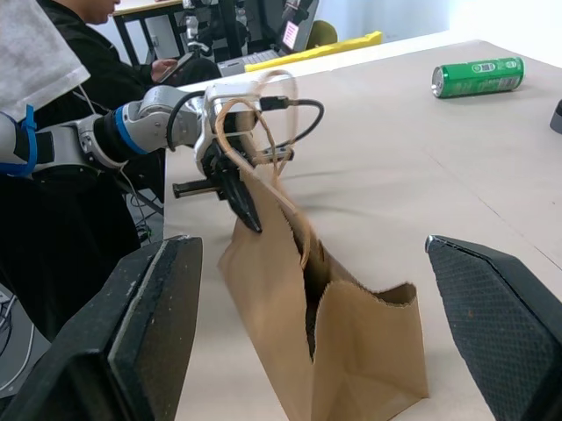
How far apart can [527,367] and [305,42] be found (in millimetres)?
1136

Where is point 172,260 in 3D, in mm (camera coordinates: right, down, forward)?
(-23, 11, 75)

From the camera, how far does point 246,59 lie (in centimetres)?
110.7

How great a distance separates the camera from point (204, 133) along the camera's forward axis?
0.327 meters

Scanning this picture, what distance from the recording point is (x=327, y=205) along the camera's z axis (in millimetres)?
423

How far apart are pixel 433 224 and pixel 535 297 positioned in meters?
0.335

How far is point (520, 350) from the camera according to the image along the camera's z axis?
64 mm

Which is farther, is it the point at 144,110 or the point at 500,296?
the point at 144,110

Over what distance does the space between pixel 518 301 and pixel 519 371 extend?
0.043 feet

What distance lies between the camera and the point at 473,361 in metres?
0.080

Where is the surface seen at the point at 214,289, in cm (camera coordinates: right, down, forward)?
(-6.5, 8.0, 35.4)

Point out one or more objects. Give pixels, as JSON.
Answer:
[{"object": "seated person", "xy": [89, 25]}, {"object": "bag", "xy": [350, 359]}]

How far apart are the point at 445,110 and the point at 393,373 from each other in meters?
0.472

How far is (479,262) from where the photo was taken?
0.077m

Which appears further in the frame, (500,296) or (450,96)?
(450,96)

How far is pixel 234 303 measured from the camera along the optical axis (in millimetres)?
335

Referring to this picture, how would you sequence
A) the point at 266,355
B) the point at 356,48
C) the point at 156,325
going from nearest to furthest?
the point at 156,325 < the point at 266,355 < the point at 356,48

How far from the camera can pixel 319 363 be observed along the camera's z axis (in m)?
0.182
